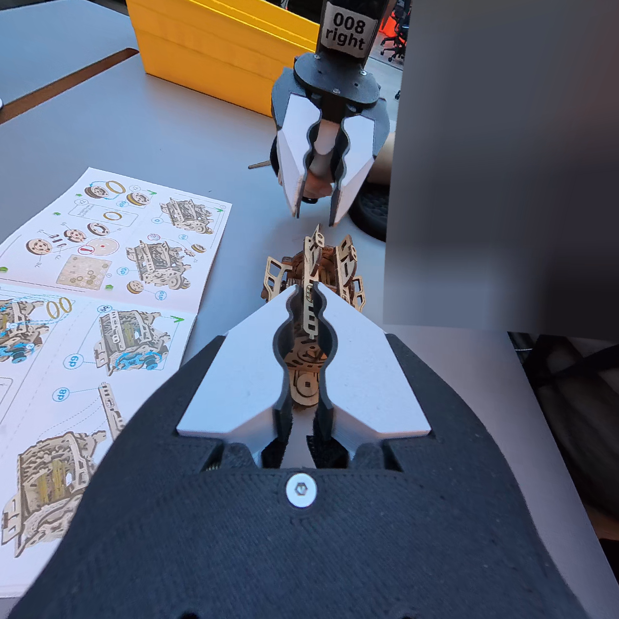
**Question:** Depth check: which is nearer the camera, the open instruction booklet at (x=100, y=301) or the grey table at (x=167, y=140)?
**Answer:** The nearer one is the open instruction booklet.

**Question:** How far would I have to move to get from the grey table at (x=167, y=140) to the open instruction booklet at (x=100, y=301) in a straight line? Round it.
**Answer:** 0.25 m

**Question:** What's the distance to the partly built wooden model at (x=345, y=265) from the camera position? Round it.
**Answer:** That's 0.18 m.

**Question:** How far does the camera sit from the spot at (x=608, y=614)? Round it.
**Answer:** 0.17 m, roughly.

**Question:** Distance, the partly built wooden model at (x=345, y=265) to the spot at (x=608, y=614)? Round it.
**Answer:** Roughly 0.29 m.

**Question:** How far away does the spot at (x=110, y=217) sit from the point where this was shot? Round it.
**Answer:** Maybe 0.23 m.

